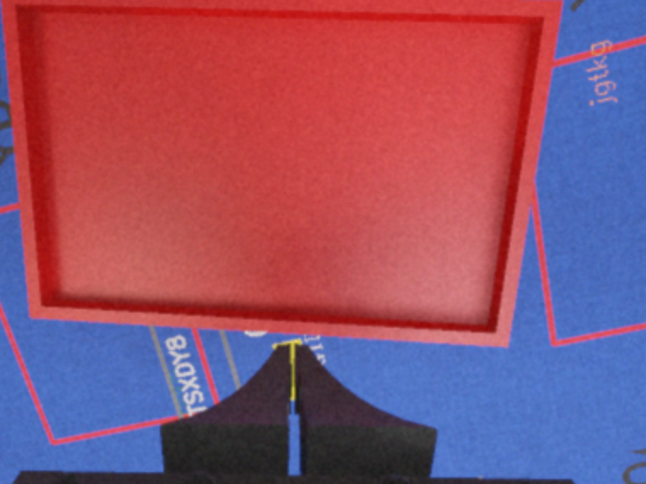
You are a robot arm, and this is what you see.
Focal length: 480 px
distance pixel (x=600, y=118) and the tray at pixel (x=277, y=158)
Give it in mm. approx. 107 millimeters
What's the distance from my viewpoint to pixel (x=330, y=85)? Give it in mm. approx. 163 millimeters
How far is pixel (x=266, y=109) from pixel (x=70, y=180)? Give it in mm. approx. 74 millimeters
